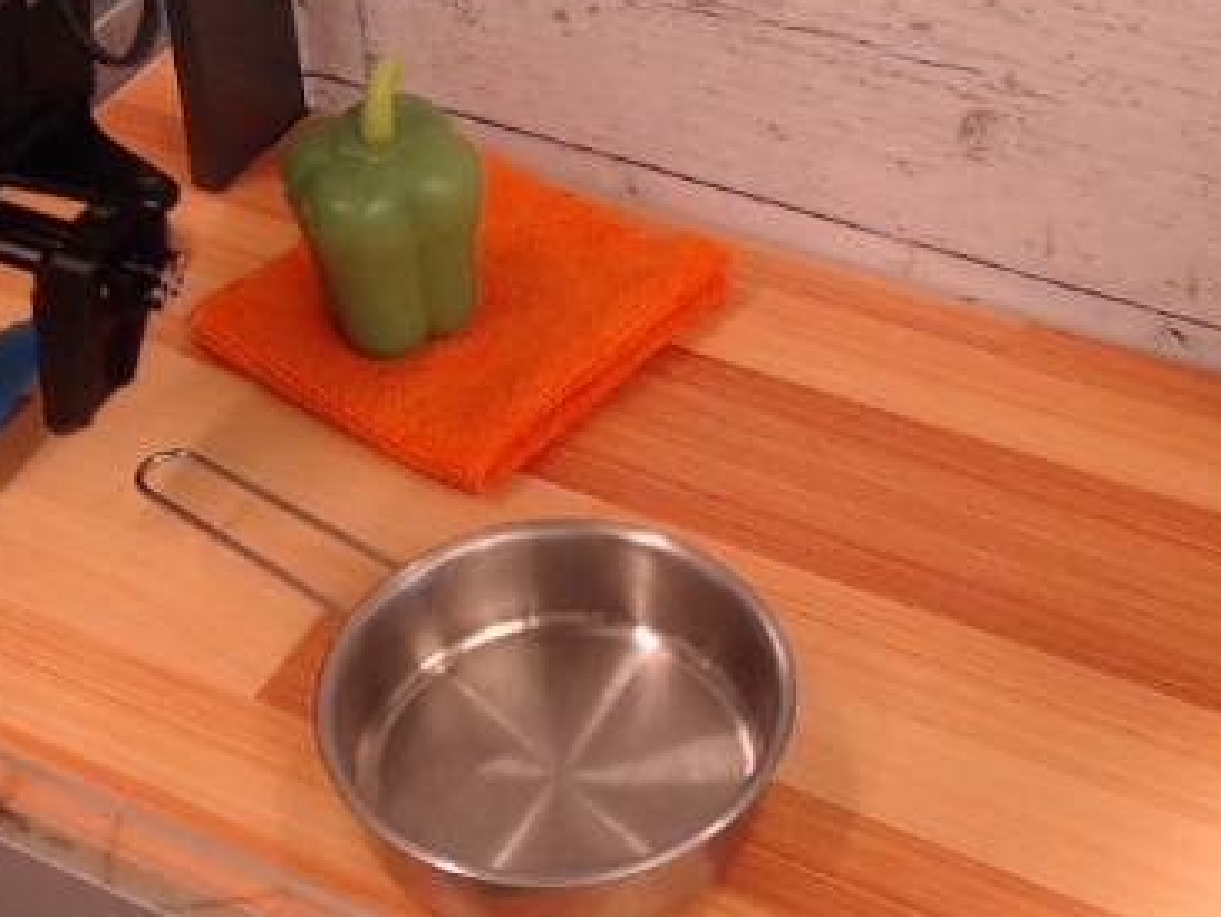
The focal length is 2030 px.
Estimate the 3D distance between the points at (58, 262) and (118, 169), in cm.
2.4
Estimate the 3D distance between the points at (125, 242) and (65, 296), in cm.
1.8
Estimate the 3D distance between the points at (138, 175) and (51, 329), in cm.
4.0
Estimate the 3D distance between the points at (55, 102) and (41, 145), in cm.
1.4
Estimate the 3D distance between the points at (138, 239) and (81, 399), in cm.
4.3
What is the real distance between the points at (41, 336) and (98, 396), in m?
0.030
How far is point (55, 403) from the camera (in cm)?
46.3
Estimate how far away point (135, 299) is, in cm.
44.8
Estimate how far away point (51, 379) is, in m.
0.459
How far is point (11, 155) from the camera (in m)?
0.438
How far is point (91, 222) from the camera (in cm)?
44.1
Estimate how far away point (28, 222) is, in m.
0.451
